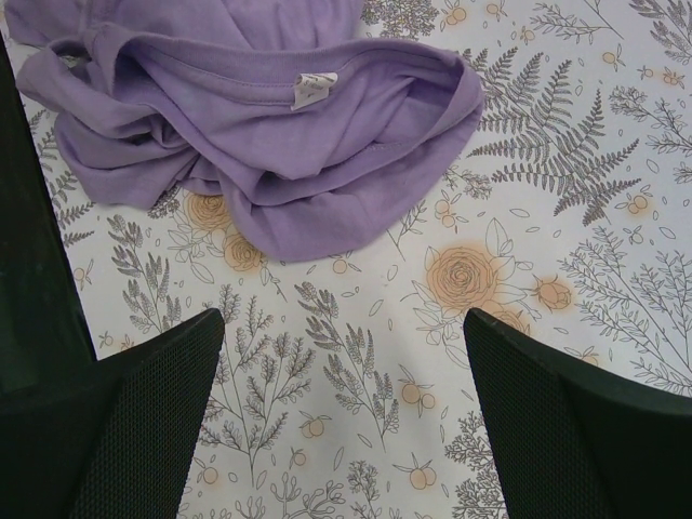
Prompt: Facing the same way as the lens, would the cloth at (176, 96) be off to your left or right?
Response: left

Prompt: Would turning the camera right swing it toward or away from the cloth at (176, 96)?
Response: away from

